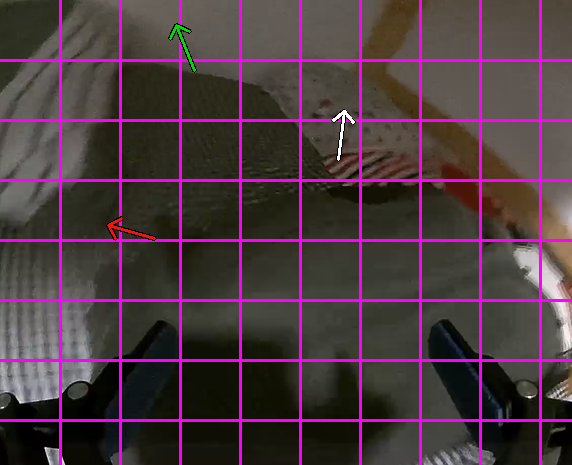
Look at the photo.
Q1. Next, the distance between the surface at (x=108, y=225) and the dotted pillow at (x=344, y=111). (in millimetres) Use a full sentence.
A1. The actual distance between the surface at (x=108, y=225) and the dotted pillow at (x=344, y=111) is close to 613 mm.

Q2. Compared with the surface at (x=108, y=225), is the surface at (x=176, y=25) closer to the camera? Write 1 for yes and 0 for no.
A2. 0

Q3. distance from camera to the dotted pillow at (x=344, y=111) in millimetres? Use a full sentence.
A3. Along the camera's viewing axis, the dotted pillow at (x=344, y=111) is 731 mm out.

